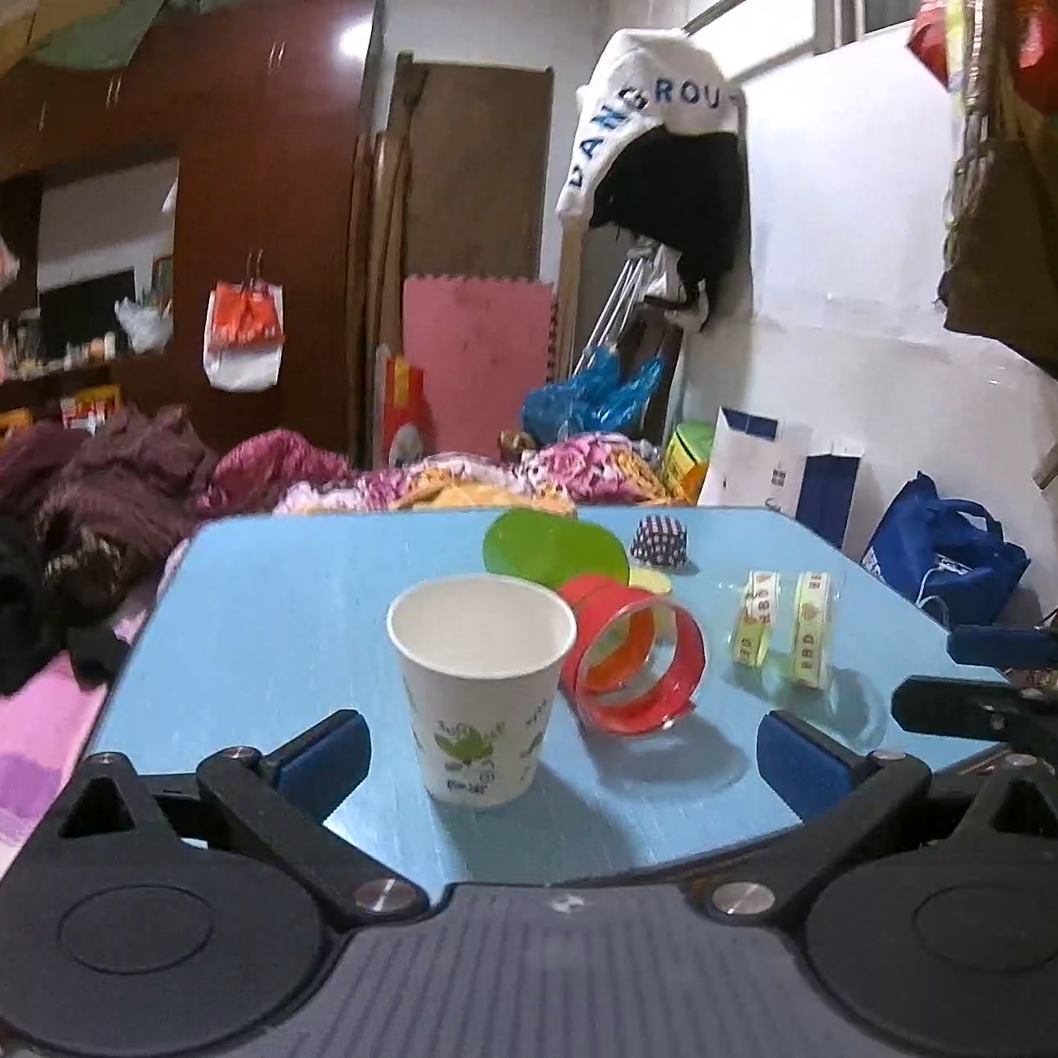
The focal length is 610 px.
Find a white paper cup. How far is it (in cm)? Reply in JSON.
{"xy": [479, 688], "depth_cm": 18.9}
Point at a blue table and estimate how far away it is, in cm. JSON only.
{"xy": [278, 603], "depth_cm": 33.9}
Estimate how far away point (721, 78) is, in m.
1.077
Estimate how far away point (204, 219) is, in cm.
169.9
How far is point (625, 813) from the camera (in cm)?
23.0
